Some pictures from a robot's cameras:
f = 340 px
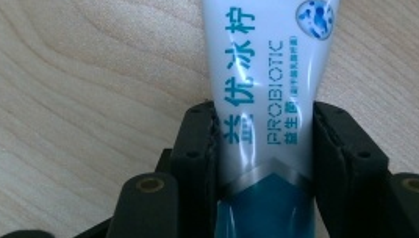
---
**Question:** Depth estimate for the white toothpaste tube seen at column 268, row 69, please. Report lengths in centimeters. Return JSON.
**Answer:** {"value_cm": 8.2}

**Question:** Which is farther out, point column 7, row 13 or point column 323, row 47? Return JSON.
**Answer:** {"value": "point column 7, row 13"}

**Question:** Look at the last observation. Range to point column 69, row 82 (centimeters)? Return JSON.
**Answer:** {"value_cm": 11.2}

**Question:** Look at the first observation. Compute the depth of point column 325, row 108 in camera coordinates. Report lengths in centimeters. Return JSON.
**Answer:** {"value_cm": 8.7}

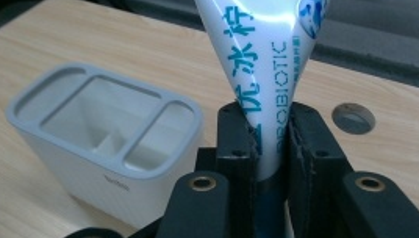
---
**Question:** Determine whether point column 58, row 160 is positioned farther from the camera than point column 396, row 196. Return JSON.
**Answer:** {"value": true}

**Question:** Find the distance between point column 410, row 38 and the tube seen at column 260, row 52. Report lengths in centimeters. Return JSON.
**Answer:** {"value_cm": 163.1}

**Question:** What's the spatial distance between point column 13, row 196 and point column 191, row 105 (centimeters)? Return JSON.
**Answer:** {"value_cm": 22.0}

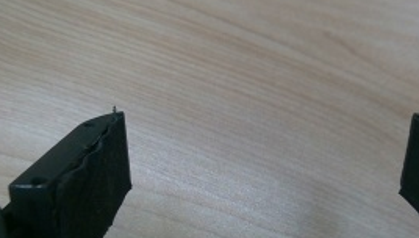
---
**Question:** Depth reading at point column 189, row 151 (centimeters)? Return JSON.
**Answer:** {"value_cm": 14.7}

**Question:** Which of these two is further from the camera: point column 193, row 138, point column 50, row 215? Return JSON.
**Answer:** {"value": "point column 193, row 138"}

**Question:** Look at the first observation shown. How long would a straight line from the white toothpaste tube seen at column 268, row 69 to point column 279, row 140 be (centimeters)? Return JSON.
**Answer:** {"value_cm": 1.7}

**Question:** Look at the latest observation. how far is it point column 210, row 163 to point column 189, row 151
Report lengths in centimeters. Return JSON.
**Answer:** {"value_cm": 1.0}

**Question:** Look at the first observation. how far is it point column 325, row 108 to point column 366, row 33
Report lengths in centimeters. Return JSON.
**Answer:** {"value_cm": 4.0}

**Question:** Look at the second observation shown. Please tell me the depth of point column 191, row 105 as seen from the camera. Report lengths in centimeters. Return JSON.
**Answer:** {"value_cm": 25.9}

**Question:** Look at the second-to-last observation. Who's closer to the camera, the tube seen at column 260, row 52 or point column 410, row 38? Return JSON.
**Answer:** {"value": "tube seen at column 260, row 52"}

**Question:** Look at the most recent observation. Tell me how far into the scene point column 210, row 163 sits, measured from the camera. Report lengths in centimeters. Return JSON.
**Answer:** {"value_cm": 14.5}

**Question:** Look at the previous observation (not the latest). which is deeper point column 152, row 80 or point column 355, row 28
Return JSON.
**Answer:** {"value": "point column 355, row 28"}

